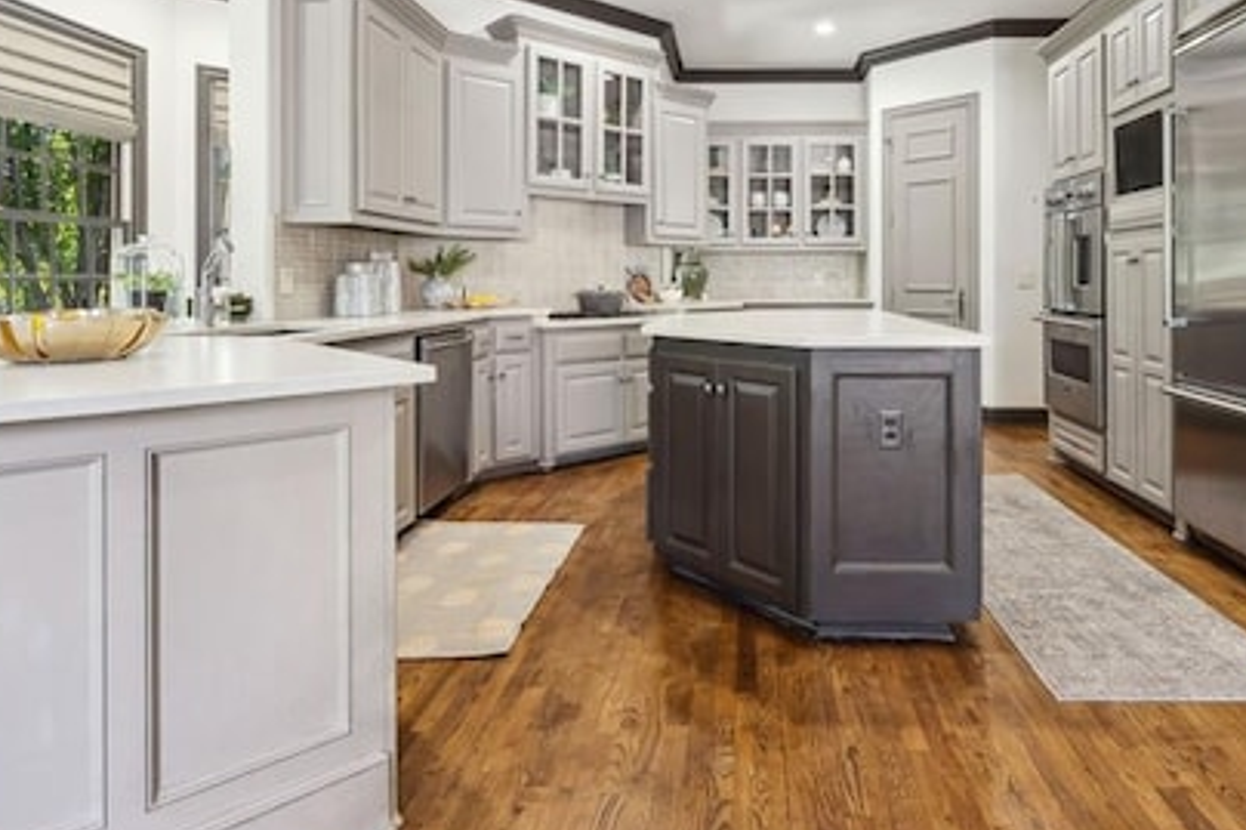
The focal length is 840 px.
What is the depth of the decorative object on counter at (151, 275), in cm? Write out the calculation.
Opposite edges: (145, 235), (145, 309)
Actual size ≈ 23.8 cm
Size in pixels = 309 - 235 = 74 px
Distance from the camera = focal length * actual size / size in pixels = 840 * 23.8 / 74 = 270.2 cm
